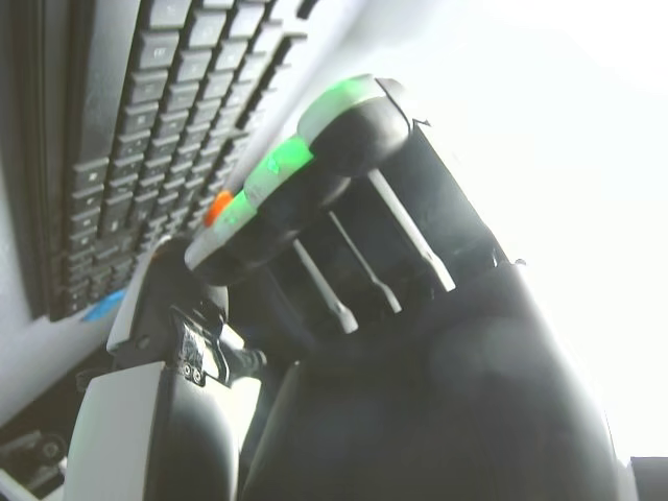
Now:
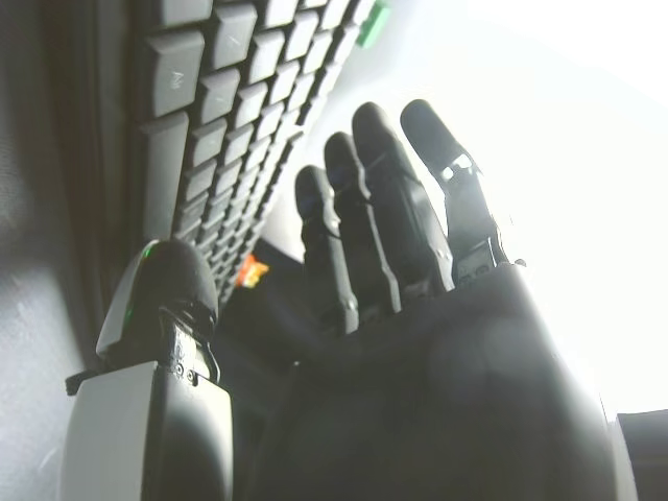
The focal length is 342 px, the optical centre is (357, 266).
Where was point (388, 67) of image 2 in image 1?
[420, 30]
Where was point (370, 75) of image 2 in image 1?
[399, 35]
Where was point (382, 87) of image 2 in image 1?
[409, 50]
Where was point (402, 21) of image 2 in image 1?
out of view
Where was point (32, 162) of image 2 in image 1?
out of view
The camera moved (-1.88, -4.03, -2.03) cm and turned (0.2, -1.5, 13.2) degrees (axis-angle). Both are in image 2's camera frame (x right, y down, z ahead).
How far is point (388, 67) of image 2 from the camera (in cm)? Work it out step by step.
In image 1: (420, 30)
Lens distortion: small
Corrected for the turn = (420, 30) rotated by (-0.2, 1.5, -13.2) degrees = (373, 22)
Parallax in y = 22 - 67 = -45 px
Pixels from centre = 22 - 266 = -244 px
Depth = (focal length × move down - pixels from centre × move ahead) / parallax = (342 × (-4.03) - (-244) × (-2.03)) / (-45) = (-1378.26 - 495.32) / (-45) = -1873.58 / (-45) = 41.6 cm
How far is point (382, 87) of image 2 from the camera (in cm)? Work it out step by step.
In image 1: (409, 50)
Lens distortion: small
Corrected for the turn = (409, 50) rotated by (-0.2, 1.5, -13.2) degrees = (367, 44)
Parallax in y = 44 - 87 = -43 px
Pixels from centre = 44 - 266 = -222 px
Depth = (focal length × move down - pixels from centre × move ahead) / parallax = (342 × (-4.03) - (-222) × (-2.03)) / (-43) = (-1378.26 - 450.66) / (-43) = -1828.92 / (-43) = 42.5 cm
